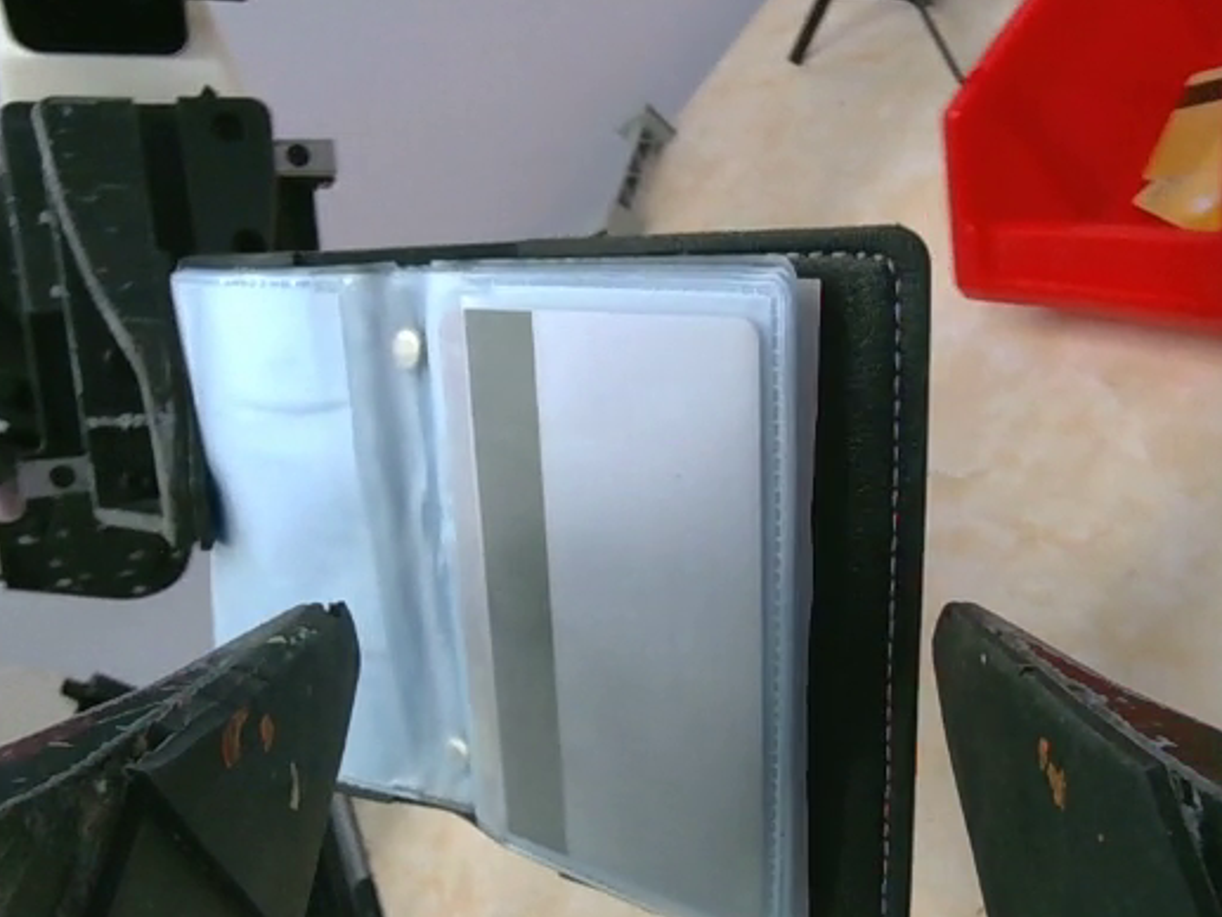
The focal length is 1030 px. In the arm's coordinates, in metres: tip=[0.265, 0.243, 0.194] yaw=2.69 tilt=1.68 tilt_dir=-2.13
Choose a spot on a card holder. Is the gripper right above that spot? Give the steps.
Card holder: at (667, 736)
Spot straight below the gripper: (637, 625)
Error right in the image ≈ 0.000 m
Error up in the image ≈ -0.016 m
Image right, in the arm's axes = (cos(yaw), sin(yaw)) = (cos(2.69), sin(2.69)) = (-0.900, 0.436)
Image up, in the arm's axes = (-sin(yaw), cos(yaw)) = (-0.436, -0.900)
Move = error right × image right + error up × image up = 0.000 × (-0.900, 0.436) + (-0.016) × (-0.436, -0.900) = (0.007, 0.014) m
Goal = tip + move = (0.265, 0.243) + (0.007, 0.014) = (0.272, 0.257) m
Distance to move = √(0.007² + 0.014²) = 0.016 m
Lined up (within 0.02 m)? 0.016 < 0.02, so yes
